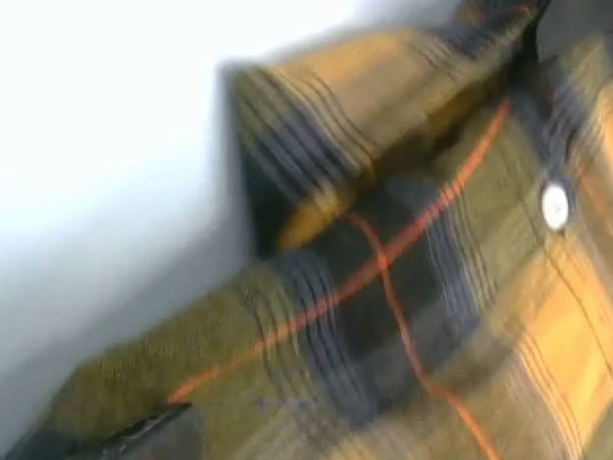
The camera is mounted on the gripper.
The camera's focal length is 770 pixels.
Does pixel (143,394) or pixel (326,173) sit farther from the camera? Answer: The more distant is pixel (326,173).
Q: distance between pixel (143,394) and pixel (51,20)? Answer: My estimate is 6.5cm.
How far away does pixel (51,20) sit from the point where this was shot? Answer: That's 13.9cm.
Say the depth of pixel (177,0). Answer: It's about 15.8cm away.
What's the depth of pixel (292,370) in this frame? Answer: It's about 16.1cm away.
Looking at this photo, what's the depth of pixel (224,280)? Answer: Depth: 16.3cm.
